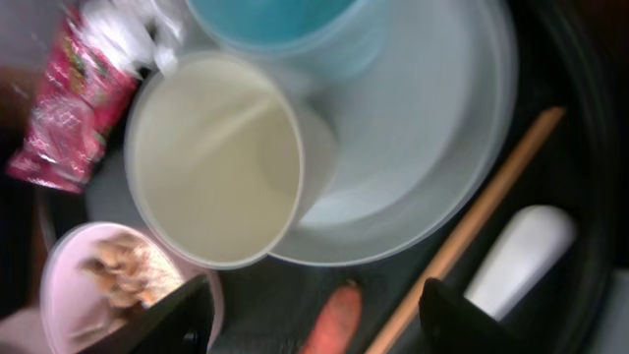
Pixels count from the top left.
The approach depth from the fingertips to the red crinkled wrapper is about 15.1 cm.
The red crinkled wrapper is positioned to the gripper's left.
